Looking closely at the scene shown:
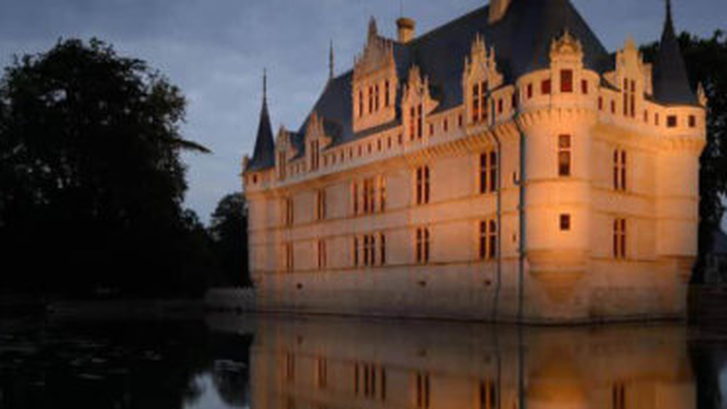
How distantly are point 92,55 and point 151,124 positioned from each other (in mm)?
5533

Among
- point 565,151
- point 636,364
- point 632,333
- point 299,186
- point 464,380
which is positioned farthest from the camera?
point 299,186

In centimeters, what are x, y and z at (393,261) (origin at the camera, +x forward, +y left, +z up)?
(3585, -155, -288)

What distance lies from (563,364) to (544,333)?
939cm

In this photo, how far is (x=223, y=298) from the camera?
4916cm

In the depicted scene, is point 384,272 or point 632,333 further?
point 384,272

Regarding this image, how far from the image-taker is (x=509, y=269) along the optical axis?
2934 cm

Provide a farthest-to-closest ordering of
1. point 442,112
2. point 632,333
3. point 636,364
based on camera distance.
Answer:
point 442,112, point 632,333, point 636,364

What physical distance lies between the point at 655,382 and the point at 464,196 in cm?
2032

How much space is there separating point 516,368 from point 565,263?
564 inches

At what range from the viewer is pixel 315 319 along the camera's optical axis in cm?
3571

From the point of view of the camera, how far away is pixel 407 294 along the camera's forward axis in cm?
3477

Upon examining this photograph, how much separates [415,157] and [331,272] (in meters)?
9.24

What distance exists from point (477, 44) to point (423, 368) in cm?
2068

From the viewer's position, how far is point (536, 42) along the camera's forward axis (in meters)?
30.6

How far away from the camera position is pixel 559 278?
2784 centimetres

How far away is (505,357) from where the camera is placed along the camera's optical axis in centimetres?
1639

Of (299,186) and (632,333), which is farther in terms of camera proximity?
(299,186)

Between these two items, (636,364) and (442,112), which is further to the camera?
(442,112)

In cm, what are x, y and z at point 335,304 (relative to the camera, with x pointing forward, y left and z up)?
(3964, 157, -561)

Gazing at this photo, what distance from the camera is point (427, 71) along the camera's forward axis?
1513 inches

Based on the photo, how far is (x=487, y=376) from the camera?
1295 cm

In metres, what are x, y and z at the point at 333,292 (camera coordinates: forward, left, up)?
(39.89, 1.69, -4.98)
